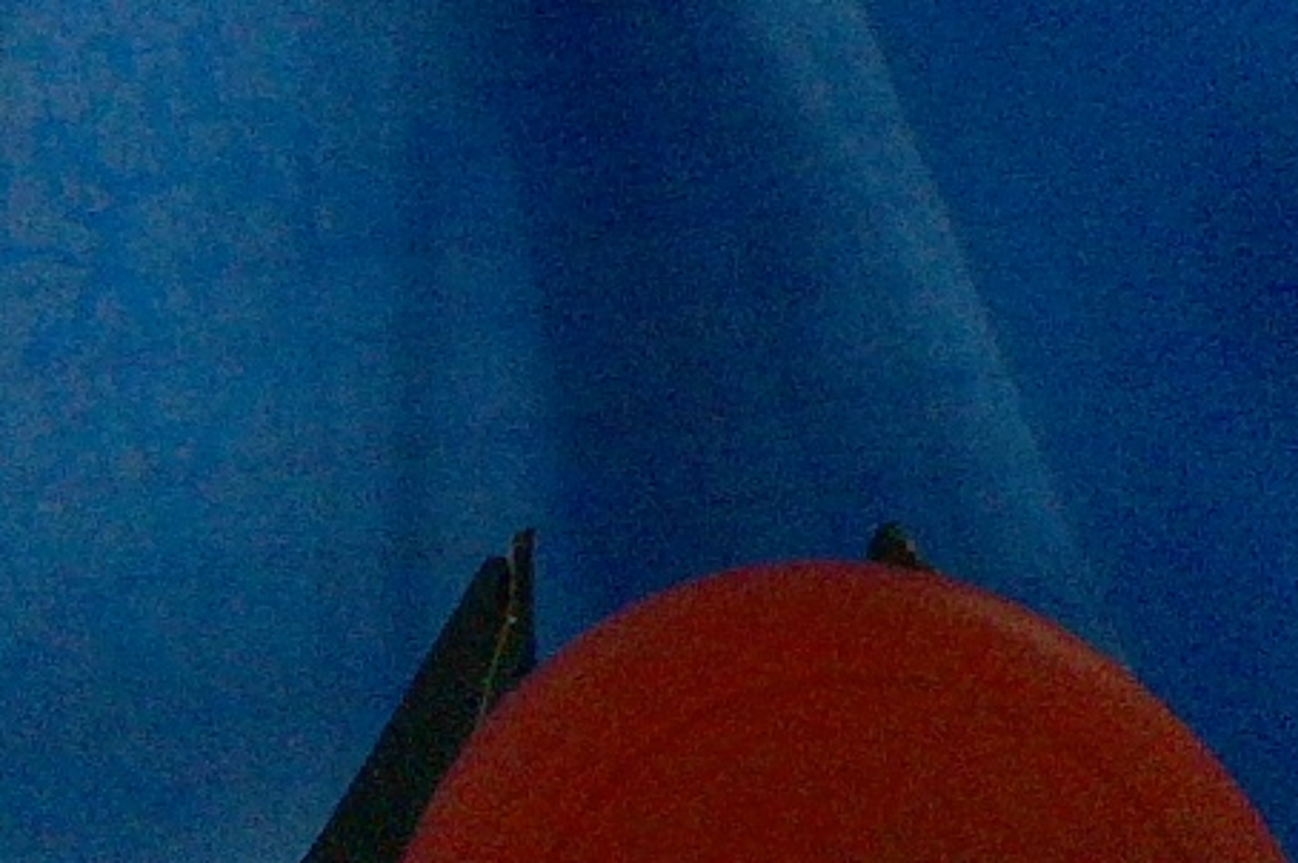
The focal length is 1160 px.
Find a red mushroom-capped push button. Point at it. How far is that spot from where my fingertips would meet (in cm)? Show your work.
Where the fingertips would meet: at (691, 604), depth ≈ 10.0 cm
Red mushroom-capped push button: at (850, 792), depth ≈ 6.5 cm
Ahead = object depth − fingertip depth = 6.5 − 10.0 = -3.5 cm
Right of the fingertips ≈ 0.6 cm
Down from the fingertips ≈ 0.3 cm
Distance = √(ahead² + right² + down²) = √((-3.5)² + 0.6² + 0.3²) = 3.6 cm
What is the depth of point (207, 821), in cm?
25.7
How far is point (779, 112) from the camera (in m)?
0.371
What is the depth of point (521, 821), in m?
0.080
